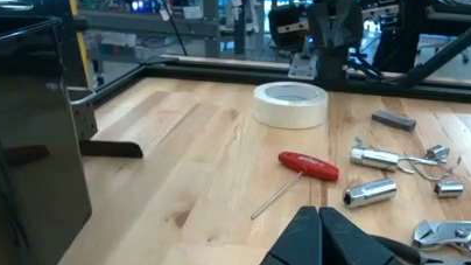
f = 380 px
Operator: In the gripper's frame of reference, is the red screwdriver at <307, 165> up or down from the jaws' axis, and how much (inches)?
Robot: You'd move 3.8 inches down.
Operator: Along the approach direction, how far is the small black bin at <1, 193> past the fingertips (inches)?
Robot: Around 2.6 inches to go.
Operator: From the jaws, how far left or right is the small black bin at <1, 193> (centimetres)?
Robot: From here, 14.8 centimetres left.
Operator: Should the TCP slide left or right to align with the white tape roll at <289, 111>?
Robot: I'd say left.
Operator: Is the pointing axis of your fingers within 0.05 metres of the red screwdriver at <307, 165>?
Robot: No.
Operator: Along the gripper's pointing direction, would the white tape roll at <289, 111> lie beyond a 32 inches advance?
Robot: No.
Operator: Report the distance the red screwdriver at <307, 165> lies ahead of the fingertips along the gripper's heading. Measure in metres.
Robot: 0.314 metres more.
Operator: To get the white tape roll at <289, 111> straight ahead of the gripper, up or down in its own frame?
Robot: Move down.
